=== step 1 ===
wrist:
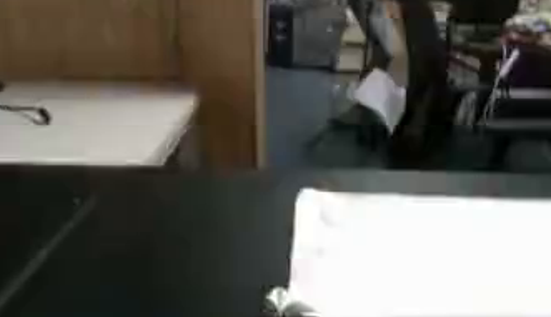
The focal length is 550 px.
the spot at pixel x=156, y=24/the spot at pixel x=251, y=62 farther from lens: the spot at pixel x=156, y=24
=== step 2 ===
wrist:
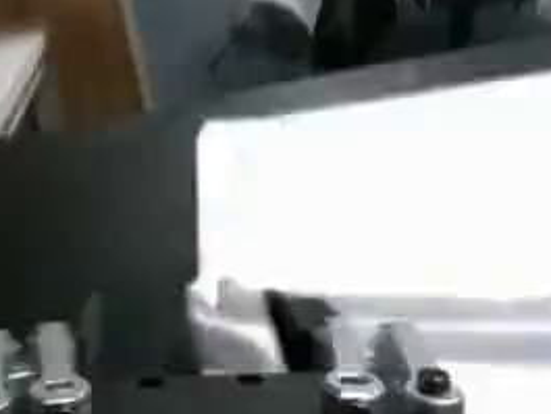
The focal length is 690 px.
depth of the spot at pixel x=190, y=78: 341.8 cm
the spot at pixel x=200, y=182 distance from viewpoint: 41.8 cm
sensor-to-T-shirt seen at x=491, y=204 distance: 35.7 cm
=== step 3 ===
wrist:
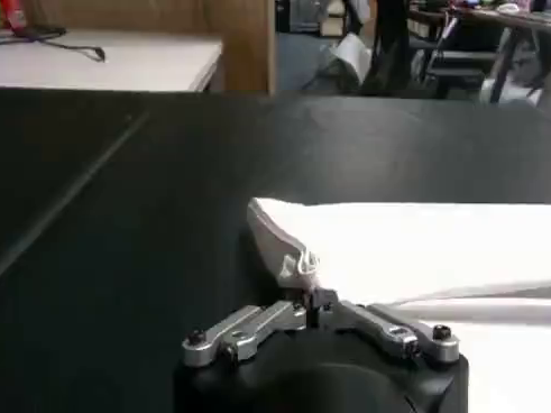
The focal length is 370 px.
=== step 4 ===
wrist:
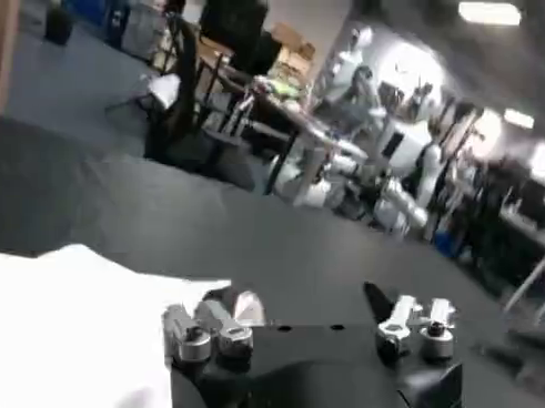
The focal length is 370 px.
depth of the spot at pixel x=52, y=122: 258.5 cm
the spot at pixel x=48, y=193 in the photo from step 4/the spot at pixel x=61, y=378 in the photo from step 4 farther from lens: the spot at pixel x=48, y=193 in the photo from step 4
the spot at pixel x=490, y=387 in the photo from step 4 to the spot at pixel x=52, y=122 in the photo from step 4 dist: 290.5 cm
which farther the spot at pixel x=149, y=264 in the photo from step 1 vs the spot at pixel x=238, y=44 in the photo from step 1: the spot at pixel x=238, y=44 in the photo from step 1
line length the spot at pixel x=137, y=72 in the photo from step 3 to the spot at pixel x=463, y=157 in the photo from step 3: 55.2 cm
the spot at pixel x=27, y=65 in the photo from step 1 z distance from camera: 139.1 cm
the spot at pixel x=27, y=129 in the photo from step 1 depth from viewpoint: 87.2 cm
